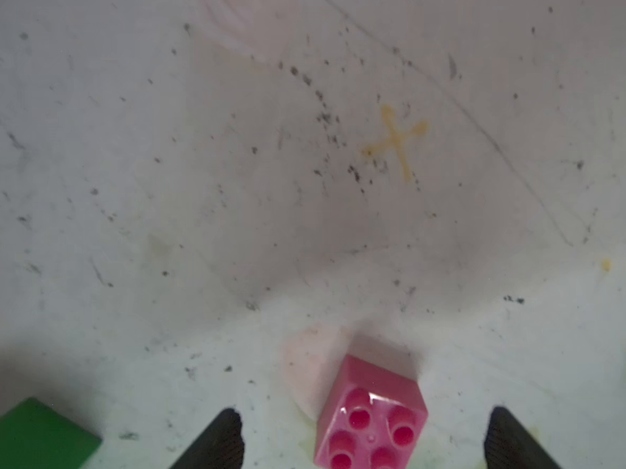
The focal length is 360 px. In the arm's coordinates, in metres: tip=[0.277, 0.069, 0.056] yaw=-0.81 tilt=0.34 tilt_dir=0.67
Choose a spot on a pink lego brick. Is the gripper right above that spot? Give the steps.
Pink lego brick: at (371, 425)
Spot straight below the gripper: (361, 342)
Gap right in the image ≈ 0.003 m
Gap up in the image ≈ -0.020 m
Image right, in the arm's axes = (cos(yaw), sin(yaw)) = (cos(-0.81), sin(-0.81)) = (0.689, -0.724)
Image up, in the arm's axes = (-sin(yaw), cos(yaw)) = (0.724, 0.689)
Move = gap right * image right + gap up * image up = 0.003 * (0.689, -0.724) + (-0.020) * (0.724, 0.689) = (-0.012, -0.016) m
New position = tip + move = (0.277, 0.069) + (-0.012, -0.016) = (0.265, 0.053) m
Length of the move = sqrt((-0.012)^2 + (-0.016)^2) = 0.02000 m
Lined up (within 0.02 m)? 0.02000 >= 0.02, so no
